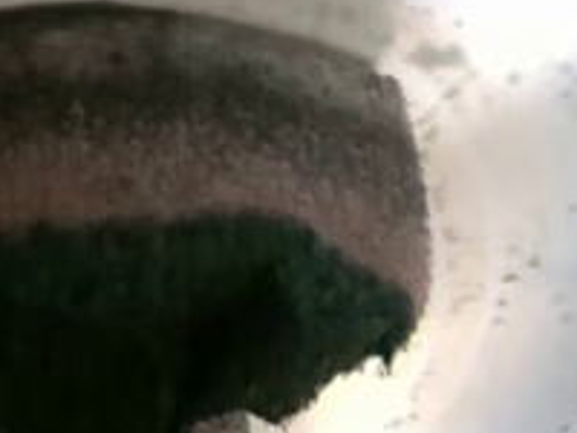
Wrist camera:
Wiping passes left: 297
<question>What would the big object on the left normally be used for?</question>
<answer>It looks like a scouring sponge, which would normally be used for scrubbing dishes or surfaces clean, though the blur makes it hard to be certain.</answer>
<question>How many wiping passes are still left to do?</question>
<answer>297 passes</answer>
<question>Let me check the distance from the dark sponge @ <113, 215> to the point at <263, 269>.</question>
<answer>1.4 centimeters</answer>
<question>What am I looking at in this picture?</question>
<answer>It's a soft-focus close view of a thick object with a brownish, grainy band and a ragged dark green part below it, set against a bright whitish background with small dark specks.</answer>
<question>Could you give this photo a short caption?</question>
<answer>A blurry close-up of a dark, rough-textured object on a pale, speckled surface.</answer>
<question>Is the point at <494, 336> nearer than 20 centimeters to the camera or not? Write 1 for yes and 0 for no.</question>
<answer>1</answer>
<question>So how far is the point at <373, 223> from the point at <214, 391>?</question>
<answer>2.2 centimeters</answer>
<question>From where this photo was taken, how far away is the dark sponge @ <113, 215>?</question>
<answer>7.5 centimeters</answer>
